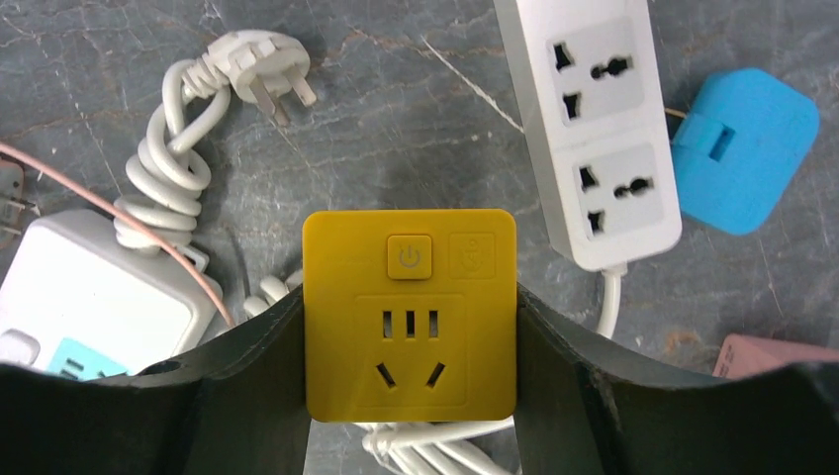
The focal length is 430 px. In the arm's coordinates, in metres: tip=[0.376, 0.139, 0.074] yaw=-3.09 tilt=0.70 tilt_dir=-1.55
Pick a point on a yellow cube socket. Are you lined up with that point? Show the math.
Yellow cube socket: pixel (410, 315)
Spot straight below the gripper: (412, 287)
Gap right in the picture ≈ -0.001 m
Gap up in the picture ≈ 0.002 m
Picture right, in the arm's axes = (cos(yaw), sin(yaw)) = (cos(-3.09), sin(-3.09)) = (-0.999, -0.052)
Picture up, in the arm's axes = (-sin(yaw), cos(yaw)) = (0.052, -0.999)
Move = gap right · picture right + gap up · picture up = -0.001 · (-0.999, -0.052) + 0.002 · (0.052, -0.999) = (0.001, -0.002) m
Target = tip + move = (0.376, 0.139) + (0.001, -0.002) = (0.377, 0.137) m
Length of the move = √(0.001² + (-0.002)²) = 0.002 m
Lined up (within 0.02 m)? 0.002 < 0.02, so yes
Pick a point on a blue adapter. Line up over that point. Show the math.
Blue adapter: pixel (747, 148)
Spot straight below the gripper: (412, 287)
Gap right in the picture ≈ 0.147 m
Gap up in the picture ≈ 0.048 m
Picture right, in the arm's axes = (cos(yaw), sin(yaw)) = (cos(-3.09), sin(-3.09)) = (-0.999, -0.052)
Picture up, in the arm's axes = (-sin(yaw), cos(yaw)) = (0.052, -0.999)
Move = gap right · picture right + gap up · picture up = 0.147 · (-0.999, -0.052) + 0.048 · (0.052, -0.999) = (-0.144, -0.056) m
Target = tip + move = (0.376, 0.139) + (-0.144, -0.056) = (0.232, 0.083) m
Length of the move = √((-0.144)² + (-0.056)²) = 0.155 m
Lined up to begin with (within 0.02 m)? 0.155 ≥ 0.02, so no
